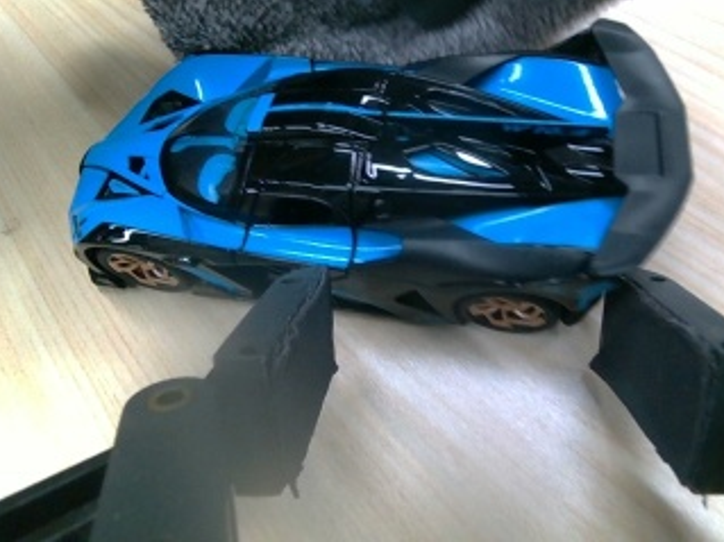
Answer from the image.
Operator: What width must the gripper clear to close on the car? Round it. Tell me briefly.
Robot: roughly 5 cm
Operator: Give me the depth of the grey fuzzy cloth. Round it. Tell me briefly.
Robot: Maybe 14 cm.
Operator: I'd like the distance from the camera to the car. Round it. Answer in a sentence.
Robot: The depth is 9 cm.
Operator: How long is the car, as best you can tell? Round it. Answer in a sentence.
Robot: It comes to about 12 cm.
